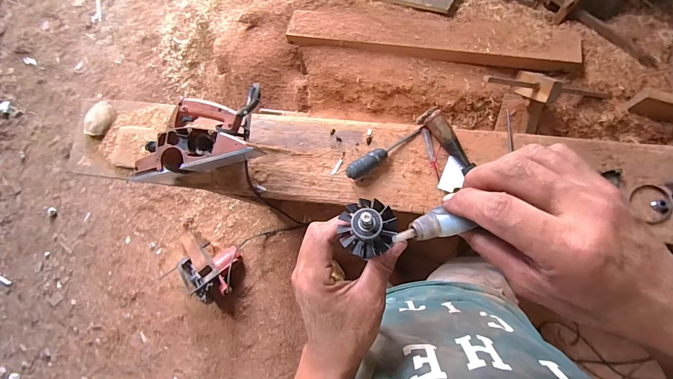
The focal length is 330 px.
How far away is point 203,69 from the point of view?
4.797 feet

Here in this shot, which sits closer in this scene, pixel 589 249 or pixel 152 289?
pixel 589 249

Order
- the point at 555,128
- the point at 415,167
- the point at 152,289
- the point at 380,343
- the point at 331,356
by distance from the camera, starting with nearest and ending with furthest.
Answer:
the point at 331,356 < the point at 380,343 < the point at 415,167 < the point at 555,128 < the point at 152,289

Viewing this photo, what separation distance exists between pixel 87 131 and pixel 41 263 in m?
1.236

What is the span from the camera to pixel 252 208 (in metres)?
1.428

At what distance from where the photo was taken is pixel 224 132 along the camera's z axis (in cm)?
69.8

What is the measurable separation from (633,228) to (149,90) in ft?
5.888

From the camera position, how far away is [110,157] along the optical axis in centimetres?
83.6

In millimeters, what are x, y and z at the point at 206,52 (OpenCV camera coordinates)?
(-567, -601, 1440)

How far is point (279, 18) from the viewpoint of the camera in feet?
3.496

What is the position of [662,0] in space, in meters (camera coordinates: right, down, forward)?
(0.947, -0.548, 0.956)

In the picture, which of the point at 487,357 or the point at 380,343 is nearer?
the point at 487,357

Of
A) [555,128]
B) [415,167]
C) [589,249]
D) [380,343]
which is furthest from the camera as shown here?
[555,128]

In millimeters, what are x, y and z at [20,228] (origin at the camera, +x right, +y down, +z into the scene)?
(-1561, 194, 1625)

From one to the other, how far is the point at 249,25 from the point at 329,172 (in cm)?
69.4

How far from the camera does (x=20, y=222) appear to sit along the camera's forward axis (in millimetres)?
1621

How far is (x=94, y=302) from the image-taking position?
152.8 centimetres

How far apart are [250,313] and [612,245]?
1.435 metres

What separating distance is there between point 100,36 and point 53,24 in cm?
24.6

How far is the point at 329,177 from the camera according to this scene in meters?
0.758

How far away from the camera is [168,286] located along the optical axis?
1.465m

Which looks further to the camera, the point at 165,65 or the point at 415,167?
the point at 165,65

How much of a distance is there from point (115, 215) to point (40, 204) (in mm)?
414
